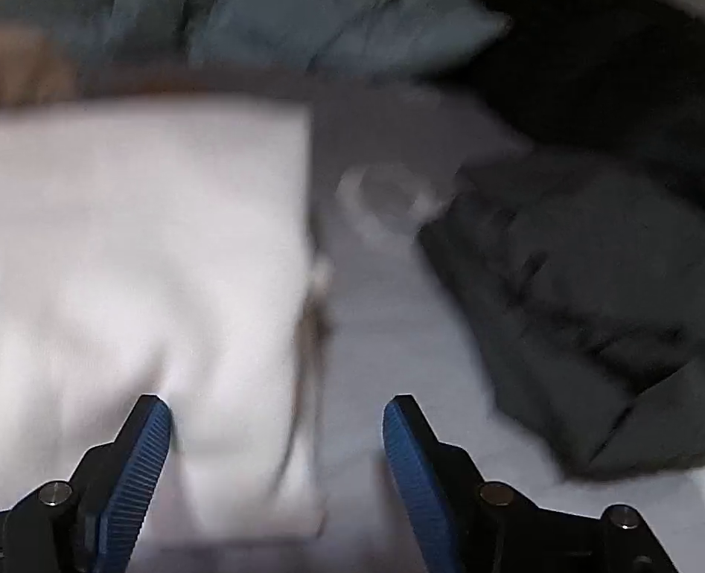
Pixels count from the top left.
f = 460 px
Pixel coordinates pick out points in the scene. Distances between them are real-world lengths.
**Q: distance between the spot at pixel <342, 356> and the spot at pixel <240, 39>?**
Roughly 0.48 metres.

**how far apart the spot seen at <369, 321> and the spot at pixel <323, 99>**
Roughly 0.32 metres.

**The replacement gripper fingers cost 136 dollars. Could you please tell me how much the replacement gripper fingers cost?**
The replacement gripper fingers cost 136 dollars.

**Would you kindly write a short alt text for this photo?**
A two-fingered gripper with blue ridged pads reaches over a pale surface with white and dark folded fabrics.

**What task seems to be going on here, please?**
It looks like a gripper is being used to handle or fold laundry.

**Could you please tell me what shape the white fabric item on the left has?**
The white fabric item looks roughly rectangular, with a fairly straight right edge.

